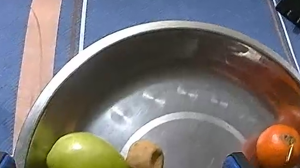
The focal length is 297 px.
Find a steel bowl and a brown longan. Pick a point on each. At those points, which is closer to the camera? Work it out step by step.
Steel bowl: pixel (199, 90), depth ≈ 22.8 cm
Brown longan: pixel (145, 160), depth ≈ 17.9 cm
Comparison: 17.9 < 22.8
Closer: brown longan
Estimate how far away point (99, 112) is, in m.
0.212
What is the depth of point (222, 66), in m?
0.227
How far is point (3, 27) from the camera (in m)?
0.235
